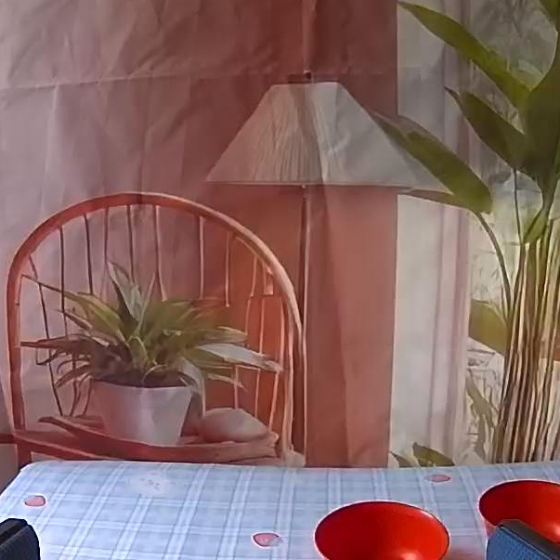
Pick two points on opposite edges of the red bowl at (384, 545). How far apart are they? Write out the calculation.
Real size ~ 11.9 cm
Opposite edges: (314, 537), (443, 555)
Apparent size = sqrt((443 - 314)**2 + (555 - 537)**2) = 130 px
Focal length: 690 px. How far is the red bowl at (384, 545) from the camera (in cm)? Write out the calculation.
Distance from the camera = focal length * real size / apparent size = 690 * 11.9 / 130 = 63.2 cm
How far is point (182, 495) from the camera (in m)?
0.765
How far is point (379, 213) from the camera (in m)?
0.803
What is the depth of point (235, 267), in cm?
85.3
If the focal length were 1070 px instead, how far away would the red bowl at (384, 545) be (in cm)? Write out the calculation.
Distance from the camera = focal length * real size / apparent size = 1070 * 11.9 / 130 = 97.9 cm
